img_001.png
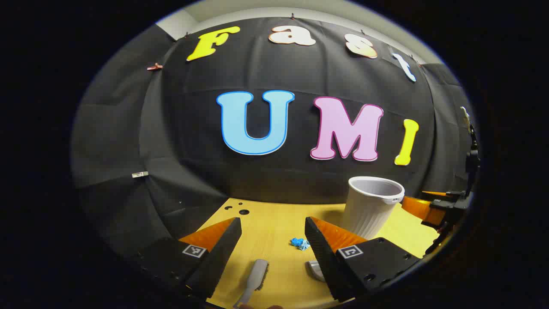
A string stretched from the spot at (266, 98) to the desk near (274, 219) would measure 60 cm.
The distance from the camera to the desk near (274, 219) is 58 cm.
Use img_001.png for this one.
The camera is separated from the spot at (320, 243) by 9 cm.
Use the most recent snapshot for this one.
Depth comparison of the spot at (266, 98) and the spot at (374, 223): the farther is the spot at (266, 98).
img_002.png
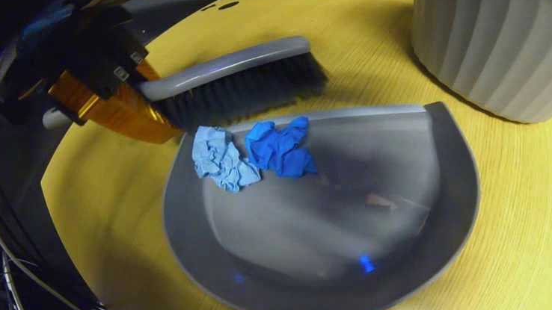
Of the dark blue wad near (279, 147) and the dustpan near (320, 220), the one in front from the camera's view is the dustpan.
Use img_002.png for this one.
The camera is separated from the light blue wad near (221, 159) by 18 cm.
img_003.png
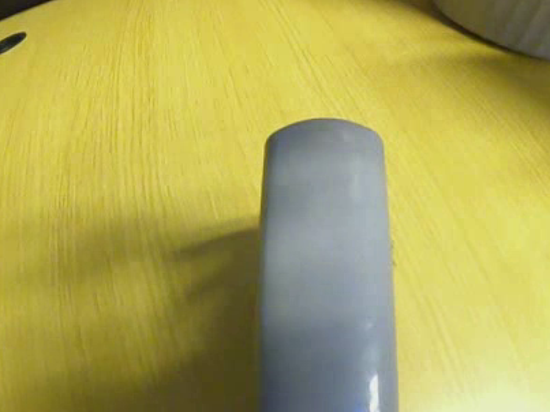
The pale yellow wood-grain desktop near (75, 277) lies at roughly 20 cm from the camera.
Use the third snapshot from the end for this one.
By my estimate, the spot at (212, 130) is 57 cm from the camera.
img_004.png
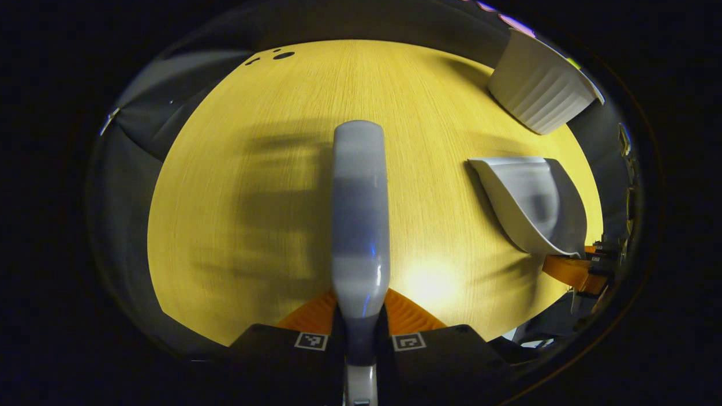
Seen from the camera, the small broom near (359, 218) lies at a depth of 10 cm.
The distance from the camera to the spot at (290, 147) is 17 cm.
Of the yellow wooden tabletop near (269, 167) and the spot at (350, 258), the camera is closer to the spot at (350, 258).
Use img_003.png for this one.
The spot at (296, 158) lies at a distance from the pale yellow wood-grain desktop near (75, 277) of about 14 cm.
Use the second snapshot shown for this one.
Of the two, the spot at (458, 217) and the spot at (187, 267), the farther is the spot at (187, 267).
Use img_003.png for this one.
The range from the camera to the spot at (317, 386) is 9 cm.
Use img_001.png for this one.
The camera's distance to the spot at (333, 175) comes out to 61 cm.
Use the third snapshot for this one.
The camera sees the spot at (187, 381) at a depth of 17 cm.
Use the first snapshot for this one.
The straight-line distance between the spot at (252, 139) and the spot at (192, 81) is 47 cm.
